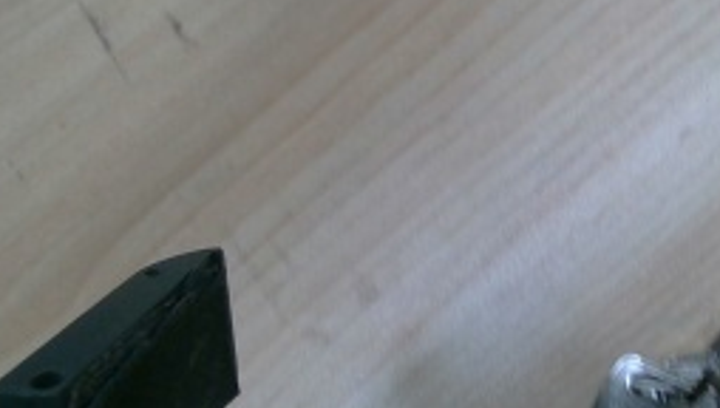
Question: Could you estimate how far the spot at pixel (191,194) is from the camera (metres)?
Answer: Its depth is about 0.176 m.

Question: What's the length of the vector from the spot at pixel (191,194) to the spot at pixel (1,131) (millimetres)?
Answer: The distance is about 71 mm.

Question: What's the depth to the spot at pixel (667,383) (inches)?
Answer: The depth is 4.9 in.

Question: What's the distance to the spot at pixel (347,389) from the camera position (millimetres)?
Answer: It's 147 mm away.

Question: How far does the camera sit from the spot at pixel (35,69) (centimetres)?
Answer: Approximately 20.6 cm.

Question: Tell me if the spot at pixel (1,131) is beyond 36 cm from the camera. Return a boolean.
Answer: false

